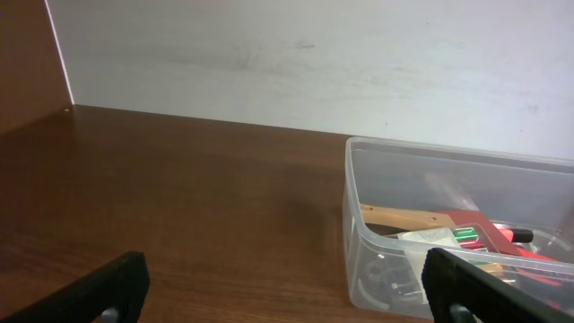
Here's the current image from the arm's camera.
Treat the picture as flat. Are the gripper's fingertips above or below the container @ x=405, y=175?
Below.

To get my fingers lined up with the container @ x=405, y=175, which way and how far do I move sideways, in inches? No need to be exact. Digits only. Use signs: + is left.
-6

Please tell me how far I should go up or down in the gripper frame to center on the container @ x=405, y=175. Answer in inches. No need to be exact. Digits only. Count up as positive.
-4

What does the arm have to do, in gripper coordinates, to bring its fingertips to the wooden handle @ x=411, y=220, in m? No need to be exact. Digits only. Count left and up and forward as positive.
-0.15, -0.14, 0.21

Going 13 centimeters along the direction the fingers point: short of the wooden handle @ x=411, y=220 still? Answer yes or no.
Yes.

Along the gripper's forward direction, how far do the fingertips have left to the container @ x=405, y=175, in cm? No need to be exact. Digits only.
26

